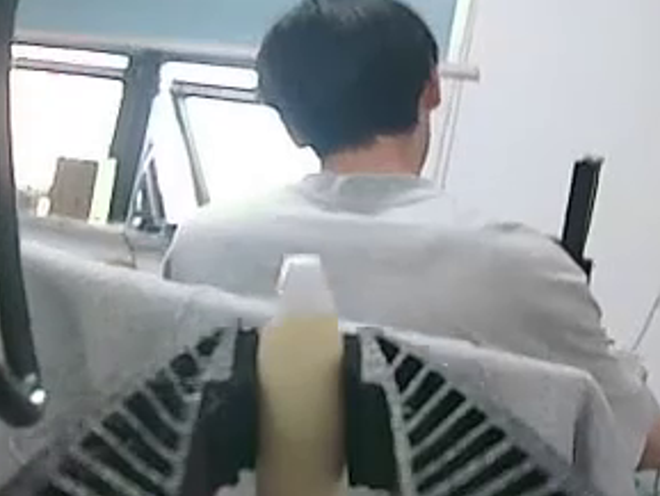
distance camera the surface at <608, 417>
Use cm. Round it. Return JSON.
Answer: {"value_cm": 61}
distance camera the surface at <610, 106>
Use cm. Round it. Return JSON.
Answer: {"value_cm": 235}
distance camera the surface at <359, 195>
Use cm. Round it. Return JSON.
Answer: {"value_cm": 102}
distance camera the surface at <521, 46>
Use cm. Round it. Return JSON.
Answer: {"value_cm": 247}
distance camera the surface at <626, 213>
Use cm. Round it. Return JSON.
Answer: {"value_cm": 231}
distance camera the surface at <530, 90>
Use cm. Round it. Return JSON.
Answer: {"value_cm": 245}
